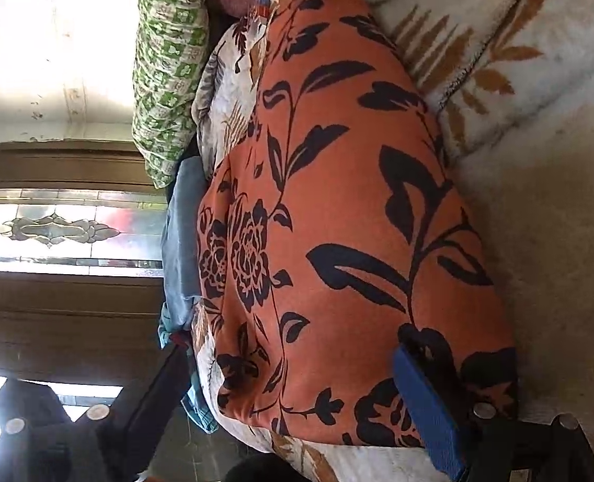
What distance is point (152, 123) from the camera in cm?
65.6

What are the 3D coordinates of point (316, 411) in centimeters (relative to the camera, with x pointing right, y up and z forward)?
(1.0, -8.3, 14.1)

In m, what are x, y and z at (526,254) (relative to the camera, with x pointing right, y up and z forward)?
(0.086, -0.004, 0.098)

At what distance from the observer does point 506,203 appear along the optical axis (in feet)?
0.352

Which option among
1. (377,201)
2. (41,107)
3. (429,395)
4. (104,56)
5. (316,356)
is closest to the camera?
(429,395)

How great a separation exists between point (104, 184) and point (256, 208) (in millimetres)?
1273

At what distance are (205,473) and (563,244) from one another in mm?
1393

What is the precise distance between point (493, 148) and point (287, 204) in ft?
0.325

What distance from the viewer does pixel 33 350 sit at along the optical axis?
2.792 ft

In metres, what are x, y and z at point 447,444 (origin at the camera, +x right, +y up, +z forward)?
(0.039, -0.051, 0.064)

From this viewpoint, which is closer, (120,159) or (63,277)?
(63,277)

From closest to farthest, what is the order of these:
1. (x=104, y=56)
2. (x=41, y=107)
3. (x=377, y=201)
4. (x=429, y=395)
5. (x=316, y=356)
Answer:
(x=429, y=395), (x=377, y=201), (x=316, y=356), (x=104, y=56), (x=41, y=107)

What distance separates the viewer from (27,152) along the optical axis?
102.8 centimetres

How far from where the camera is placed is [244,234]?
223 mm

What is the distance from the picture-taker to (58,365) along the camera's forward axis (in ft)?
2.910

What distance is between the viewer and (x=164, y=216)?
1277mm

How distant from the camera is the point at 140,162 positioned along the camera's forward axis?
1271 mm

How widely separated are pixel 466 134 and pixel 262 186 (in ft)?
0.388

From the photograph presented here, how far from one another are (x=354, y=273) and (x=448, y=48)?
12.6 centimetres

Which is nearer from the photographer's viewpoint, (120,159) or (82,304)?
(82,304)

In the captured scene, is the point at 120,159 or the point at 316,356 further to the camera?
the point at 120,159

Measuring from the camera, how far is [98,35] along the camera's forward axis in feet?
2.491

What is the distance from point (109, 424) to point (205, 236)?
0.244m
